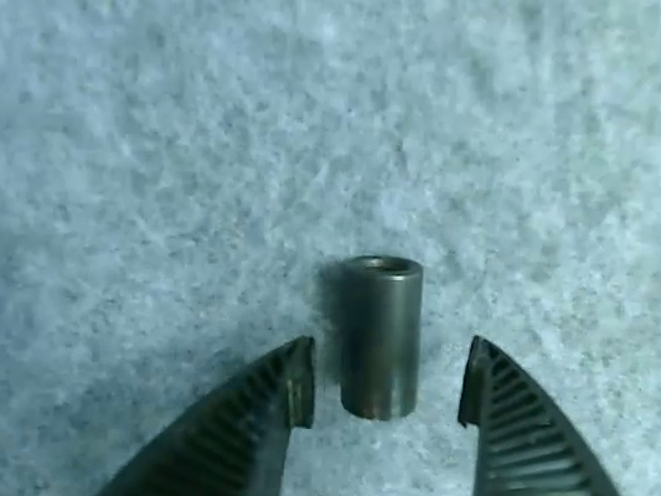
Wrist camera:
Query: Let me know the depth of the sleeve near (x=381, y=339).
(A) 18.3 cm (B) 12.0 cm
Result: (B) 12.0 cm
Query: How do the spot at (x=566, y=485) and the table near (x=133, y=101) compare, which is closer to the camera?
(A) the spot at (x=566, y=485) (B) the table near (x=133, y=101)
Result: (A) the spot at (x=566, y=485)
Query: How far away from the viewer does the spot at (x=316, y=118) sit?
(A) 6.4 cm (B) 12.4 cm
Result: (B) 12.4 cm
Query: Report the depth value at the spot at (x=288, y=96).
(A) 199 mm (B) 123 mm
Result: (B) 123 mm
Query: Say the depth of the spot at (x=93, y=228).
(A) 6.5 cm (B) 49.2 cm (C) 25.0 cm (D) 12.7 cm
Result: (D) 12.7 cm
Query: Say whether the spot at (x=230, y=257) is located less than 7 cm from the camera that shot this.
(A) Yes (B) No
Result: (B) No
